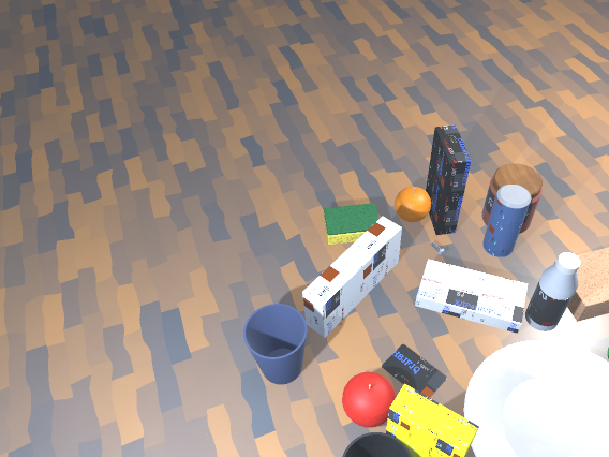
the plate at (564, 432) depth value:
77.6 cm
further back: the point at (299, 363) or the point at (411, 72):
the point at (411, 72)
line length the plate at (564, 432) to the box at (352, 276):
37.0 cm
the point at (471, 210) z-depth:
106.1 cm
which farther the box at (352, 276) vs the point at (323, 256):
the point at (323, 256)
the point at (345, 88) depth from viewpoint:
133.1 cm
